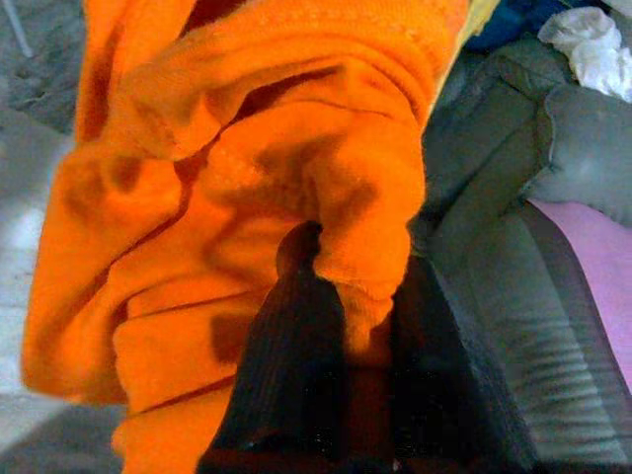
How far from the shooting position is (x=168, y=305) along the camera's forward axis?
0.107 m

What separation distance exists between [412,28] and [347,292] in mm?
51

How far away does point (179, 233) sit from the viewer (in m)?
0.107

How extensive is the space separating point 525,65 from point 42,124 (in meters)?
1.119

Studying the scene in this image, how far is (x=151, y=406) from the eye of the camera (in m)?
0.102

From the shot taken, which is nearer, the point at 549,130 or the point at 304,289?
the point at 304,289

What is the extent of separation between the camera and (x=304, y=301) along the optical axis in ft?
0.205

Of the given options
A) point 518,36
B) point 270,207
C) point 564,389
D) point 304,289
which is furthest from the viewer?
point 518,36

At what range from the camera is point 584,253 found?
2.209ft

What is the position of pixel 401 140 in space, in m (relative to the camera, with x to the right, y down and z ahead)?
(0.015, -0.017, 0.072)

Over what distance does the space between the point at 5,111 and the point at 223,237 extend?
112.6cm

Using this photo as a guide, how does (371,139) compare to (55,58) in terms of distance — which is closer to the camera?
(371,139)

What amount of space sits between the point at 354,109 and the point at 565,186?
0.818 metres

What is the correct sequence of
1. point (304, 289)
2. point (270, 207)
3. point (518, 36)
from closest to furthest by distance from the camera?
point (304, 289)
point (270, 207)
point (518, 36)

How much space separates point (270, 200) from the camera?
3.72 inches

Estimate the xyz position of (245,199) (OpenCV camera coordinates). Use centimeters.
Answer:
(-1.7, -0.8, 9.7)

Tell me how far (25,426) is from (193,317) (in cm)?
76.3

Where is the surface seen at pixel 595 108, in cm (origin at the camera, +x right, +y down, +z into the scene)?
(53.4, -23.7, 75.3)

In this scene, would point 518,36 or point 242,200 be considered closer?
point 242,200

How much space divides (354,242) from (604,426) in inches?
28.50

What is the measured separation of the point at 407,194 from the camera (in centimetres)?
6.6

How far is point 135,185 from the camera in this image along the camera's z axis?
10.1 centimetres

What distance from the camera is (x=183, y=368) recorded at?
102 millimetres
